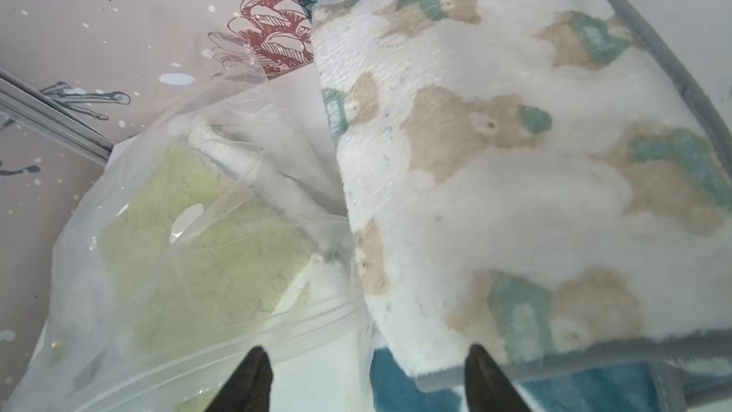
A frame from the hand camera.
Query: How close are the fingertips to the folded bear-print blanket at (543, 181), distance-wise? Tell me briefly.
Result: About 14.3 centimeters.
